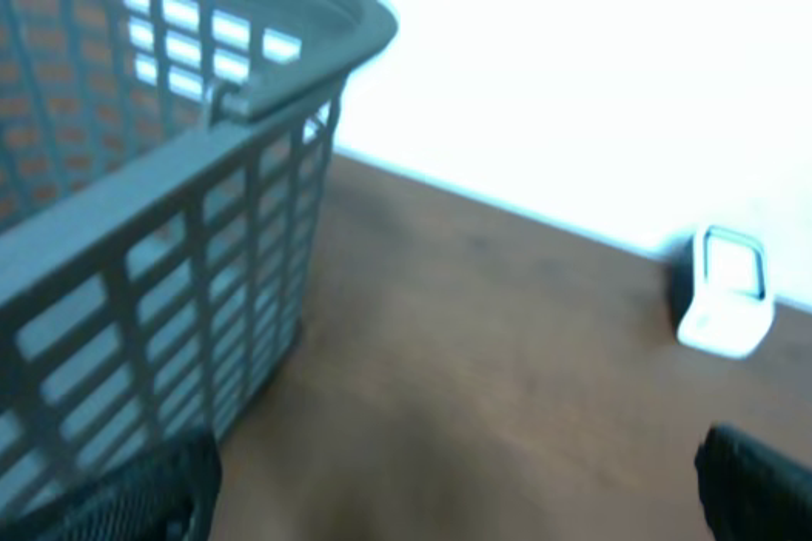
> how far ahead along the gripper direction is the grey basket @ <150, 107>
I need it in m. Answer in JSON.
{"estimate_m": 0.281}
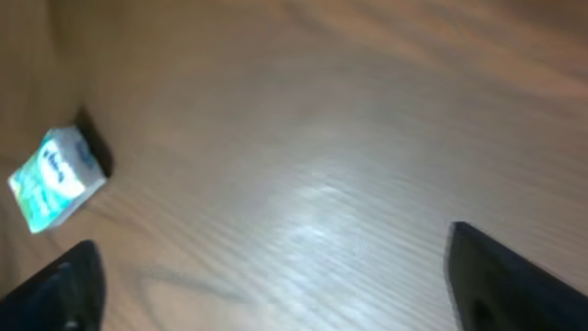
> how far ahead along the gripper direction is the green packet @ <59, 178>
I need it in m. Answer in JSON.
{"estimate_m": 0.197}
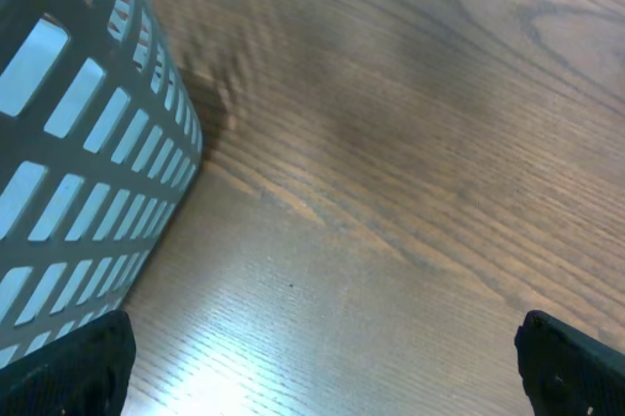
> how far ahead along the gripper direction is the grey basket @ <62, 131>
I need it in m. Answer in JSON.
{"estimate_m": 0.049}
